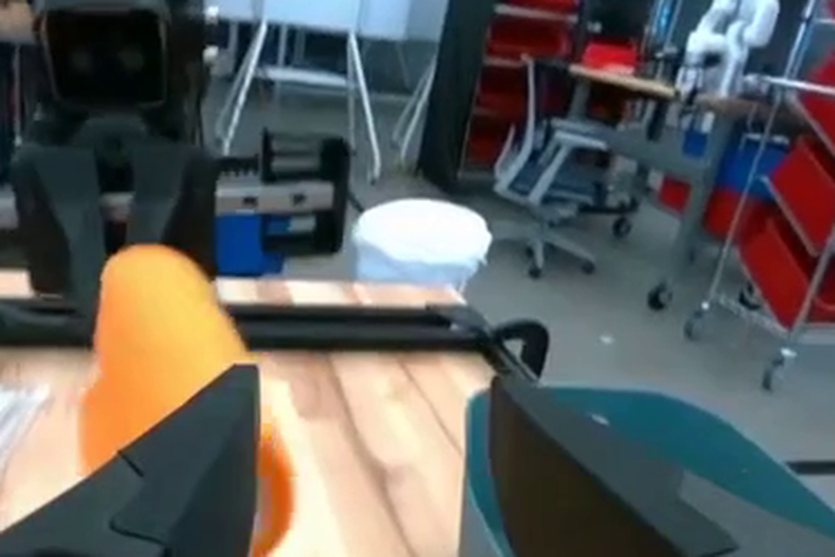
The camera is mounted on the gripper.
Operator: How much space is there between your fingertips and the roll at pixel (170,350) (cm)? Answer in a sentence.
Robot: From the end effector fingertips to the roll at pixel (170,350) it is 6.4 cm.
